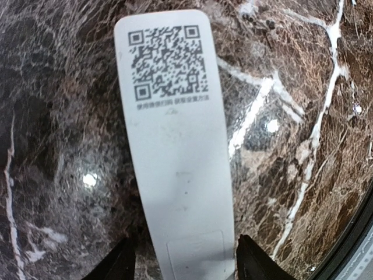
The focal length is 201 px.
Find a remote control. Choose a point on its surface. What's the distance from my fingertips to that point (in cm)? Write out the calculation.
Where the fingertips would meet: at (186, 246), depth: about 9.2 cm
Remote control: at (174, 146), depth: about 6.9 cm
Forward = object depth - fingertip depth = 6.9 - 9.2 = -2.3 cm
Right of the fingertips: about -0.5 cm
Down from the fingertips: about -5.2 cm
Straight-line distance = sqrt(forward^2 + right^2 + down^2) = sqrt((-2.3)^2 + (-0.5)^2 + (-5.2)^2) = 5.7 cm
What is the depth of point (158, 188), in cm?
7.0
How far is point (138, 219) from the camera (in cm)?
9.3
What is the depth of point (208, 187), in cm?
7.2
